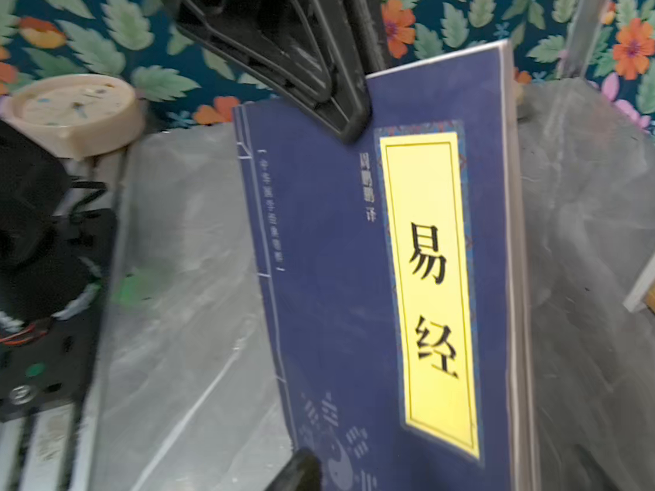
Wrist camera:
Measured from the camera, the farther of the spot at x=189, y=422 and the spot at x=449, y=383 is the spot at x=189, y=422.
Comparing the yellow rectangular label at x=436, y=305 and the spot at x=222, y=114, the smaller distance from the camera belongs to the yellow rectangular label at x=436, y=305.
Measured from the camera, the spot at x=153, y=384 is 37.3cm away.
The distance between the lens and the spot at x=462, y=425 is 10.9cm.
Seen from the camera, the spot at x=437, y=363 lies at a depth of 11.3cm.
